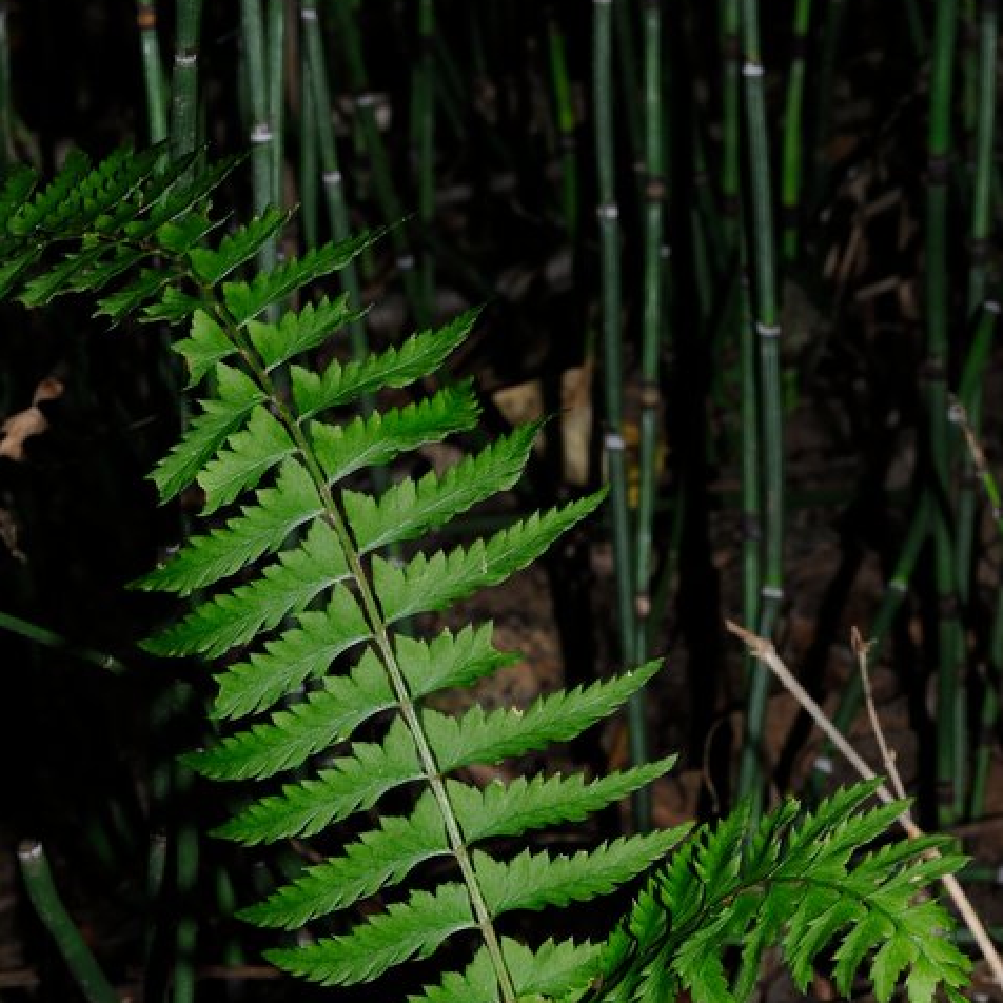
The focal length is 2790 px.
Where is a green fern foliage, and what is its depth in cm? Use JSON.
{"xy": [761, 913], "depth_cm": 78.1}
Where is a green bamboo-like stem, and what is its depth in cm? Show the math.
Pixel: (995, 618)
Endpoints: (978, 812), (987, 306)
Size in the image = √((987 - 978)² + (812 - 306)²) = 506 px
Physical size ≈ 21.7 cm
Depth = focal length · physical size / size in the image = 2790 · 21.7 / 506 = 119.7 cm
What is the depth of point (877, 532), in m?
1.449
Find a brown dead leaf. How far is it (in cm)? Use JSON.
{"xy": [7, 451], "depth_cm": 102.4}
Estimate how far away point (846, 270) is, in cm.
161.1
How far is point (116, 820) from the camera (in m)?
1.243
